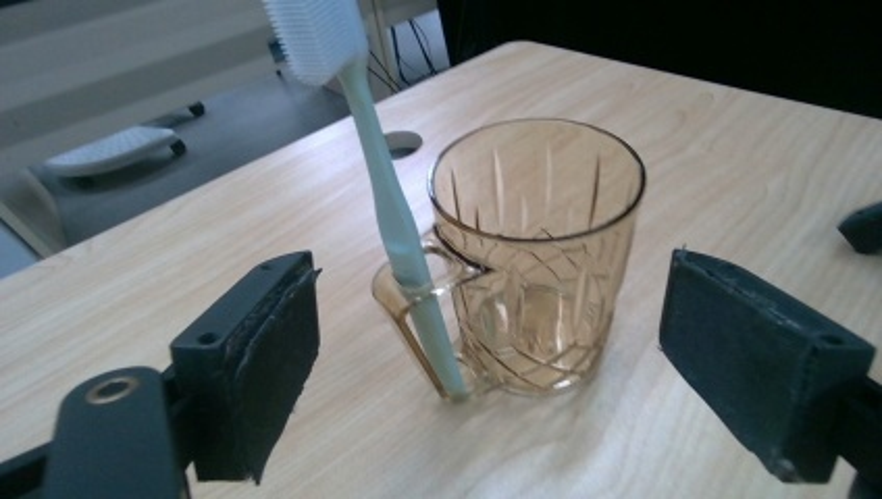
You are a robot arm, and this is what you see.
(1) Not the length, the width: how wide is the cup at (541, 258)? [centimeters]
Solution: In reality, the cup at (541, 258) is 6.6 centimeters wide.
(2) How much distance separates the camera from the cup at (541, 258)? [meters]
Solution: Along the camera's viewing axis, the cup at (541, 258) is 0.142 meters out.
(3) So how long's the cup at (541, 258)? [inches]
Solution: The overall length of the cup at (541, 258) works out to 4.7 inches.
